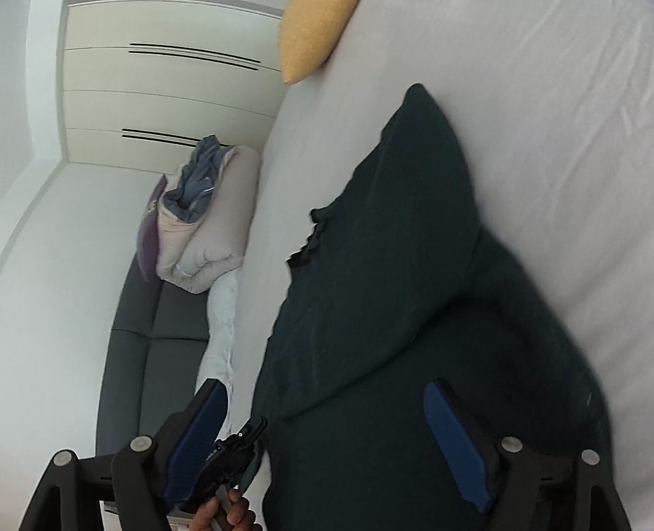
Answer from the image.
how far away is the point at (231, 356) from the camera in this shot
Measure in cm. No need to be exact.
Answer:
111 cm.
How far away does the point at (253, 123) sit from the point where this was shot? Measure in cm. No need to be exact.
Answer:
220 cm.
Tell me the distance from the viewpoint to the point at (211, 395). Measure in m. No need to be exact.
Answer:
0.09 m.
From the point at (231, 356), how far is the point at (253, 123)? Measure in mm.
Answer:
1851 mm.
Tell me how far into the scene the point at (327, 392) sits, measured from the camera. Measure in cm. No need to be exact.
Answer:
25 cm.
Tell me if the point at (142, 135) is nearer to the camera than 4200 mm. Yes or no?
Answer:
Yes.
